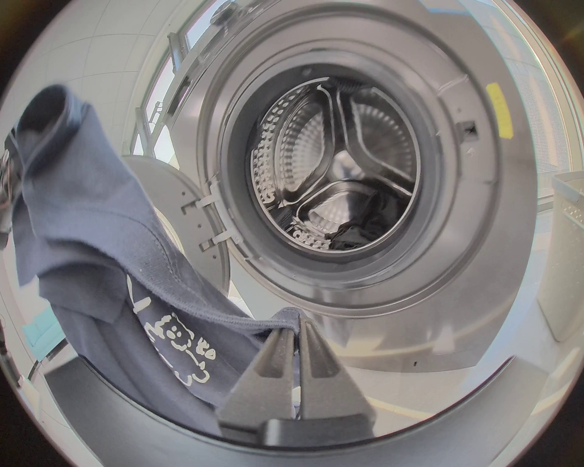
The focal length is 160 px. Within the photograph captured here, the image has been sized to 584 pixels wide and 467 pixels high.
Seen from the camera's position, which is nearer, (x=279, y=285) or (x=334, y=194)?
(x=279, y=285)

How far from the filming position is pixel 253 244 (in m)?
0.296

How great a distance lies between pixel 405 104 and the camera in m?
0.105

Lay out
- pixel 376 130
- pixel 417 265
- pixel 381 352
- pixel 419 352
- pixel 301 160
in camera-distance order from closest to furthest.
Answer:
pixel 417 265
pixel 419 352
pixel 381 352
pixel 376 130
pixel 301 160

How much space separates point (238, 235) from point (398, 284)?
290mm

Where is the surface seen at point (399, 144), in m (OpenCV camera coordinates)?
(0.280, -0.235, 0.338)

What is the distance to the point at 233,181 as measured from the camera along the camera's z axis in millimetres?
265

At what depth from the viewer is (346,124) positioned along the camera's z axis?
14.35 inches

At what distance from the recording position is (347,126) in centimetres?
36.5

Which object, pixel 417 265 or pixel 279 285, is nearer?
pixel 417 265

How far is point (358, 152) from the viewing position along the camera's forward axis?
37.7cm

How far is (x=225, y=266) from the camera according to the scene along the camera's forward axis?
29.4 centimetres

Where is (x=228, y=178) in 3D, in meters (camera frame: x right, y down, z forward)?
(-0.115, -0.095, 0.257)

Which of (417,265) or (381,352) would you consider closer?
(417,265)

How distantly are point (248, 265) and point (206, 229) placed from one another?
0.120 m

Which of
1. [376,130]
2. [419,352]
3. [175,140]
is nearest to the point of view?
[419,352]

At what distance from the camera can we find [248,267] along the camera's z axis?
33.8 centimetres

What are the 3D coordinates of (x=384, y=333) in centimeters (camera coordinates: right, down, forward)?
(15.9, 17.6, 22.4)

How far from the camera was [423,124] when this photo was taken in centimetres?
10.5

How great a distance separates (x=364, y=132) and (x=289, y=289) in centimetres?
43.7

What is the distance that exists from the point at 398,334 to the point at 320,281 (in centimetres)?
17.1

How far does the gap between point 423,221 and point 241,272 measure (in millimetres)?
354

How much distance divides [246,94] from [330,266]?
0.302 m
